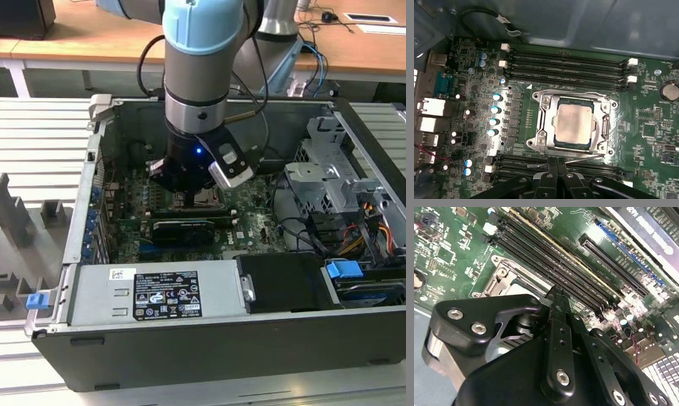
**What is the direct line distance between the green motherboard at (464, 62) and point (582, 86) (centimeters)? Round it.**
Approx. 15 cm

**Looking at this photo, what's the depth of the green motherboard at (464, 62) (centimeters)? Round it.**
Approx. 20 cm

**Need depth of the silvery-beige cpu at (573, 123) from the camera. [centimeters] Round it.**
Approx. 19 cm

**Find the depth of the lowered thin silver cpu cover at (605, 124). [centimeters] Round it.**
Approx. 19 cm

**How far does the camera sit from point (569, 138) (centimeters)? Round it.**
Approx. 18 cm

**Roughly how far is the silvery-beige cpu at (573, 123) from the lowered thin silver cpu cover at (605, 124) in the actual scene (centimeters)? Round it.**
Approx. 4 cm

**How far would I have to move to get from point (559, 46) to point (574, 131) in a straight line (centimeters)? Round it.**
Approx. 10 cm

